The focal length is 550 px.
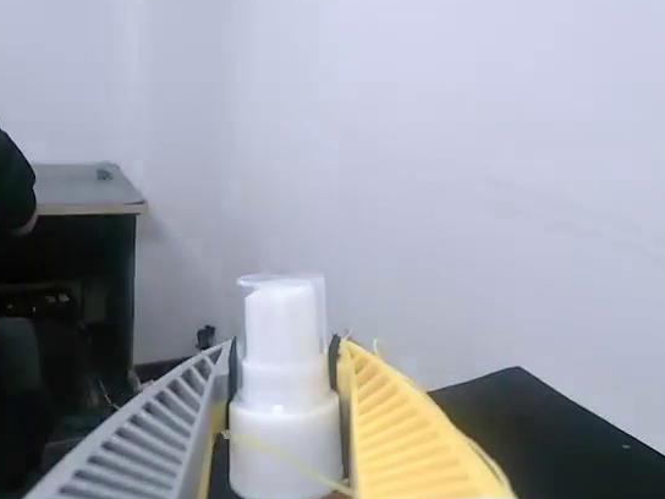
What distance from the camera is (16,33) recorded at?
4.846 feet

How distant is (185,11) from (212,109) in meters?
0.269

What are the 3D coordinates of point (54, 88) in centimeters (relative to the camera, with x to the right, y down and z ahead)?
(-78.5, -45.4, 153.8)

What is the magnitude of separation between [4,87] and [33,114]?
0.324ft

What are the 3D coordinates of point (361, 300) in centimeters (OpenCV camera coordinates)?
(5.9, 10.4, 114.2)

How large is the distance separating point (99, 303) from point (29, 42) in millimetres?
764

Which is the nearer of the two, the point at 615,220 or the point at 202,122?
the point at 615,220

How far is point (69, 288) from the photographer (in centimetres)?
161.7

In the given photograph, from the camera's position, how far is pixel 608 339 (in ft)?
2.435

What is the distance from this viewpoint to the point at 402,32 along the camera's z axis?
0.954 metres

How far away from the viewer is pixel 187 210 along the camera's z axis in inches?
65.27

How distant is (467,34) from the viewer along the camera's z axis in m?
0.851

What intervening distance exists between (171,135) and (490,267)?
3.635ft

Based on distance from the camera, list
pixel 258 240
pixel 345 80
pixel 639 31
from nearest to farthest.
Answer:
1. pixel 639 31
2. pixel 345 80
3. pixel 258 240

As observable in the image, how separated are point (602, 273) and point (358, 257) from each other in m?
0.490

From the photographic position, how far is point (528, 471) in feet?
2.093

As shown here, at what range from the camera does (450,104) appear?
89.6 centimetres

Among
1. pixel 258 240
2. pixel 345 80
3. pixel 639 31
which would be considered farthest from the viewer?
pixel 258 240

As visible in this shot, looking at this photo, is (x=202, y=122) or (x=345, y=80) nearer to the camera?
(x=345, y=80)

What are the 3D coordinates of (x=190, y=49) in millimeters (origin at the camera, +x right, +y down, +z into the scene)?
(-394, -553, 1522)

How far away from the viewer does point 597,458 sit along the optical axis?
67.6 centimetres

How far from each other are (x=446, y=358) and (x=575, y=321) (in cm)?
25.1

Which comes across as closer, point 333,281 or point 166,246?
point 333,281
